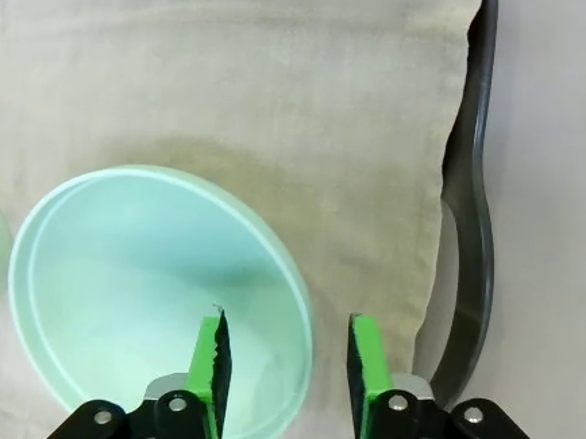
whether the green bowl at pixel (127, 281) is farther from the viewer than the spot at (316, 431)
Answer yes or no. No
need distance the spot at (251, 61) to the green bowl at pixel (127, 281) 94 mm
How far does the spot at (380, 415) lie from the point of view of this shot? 100 mm
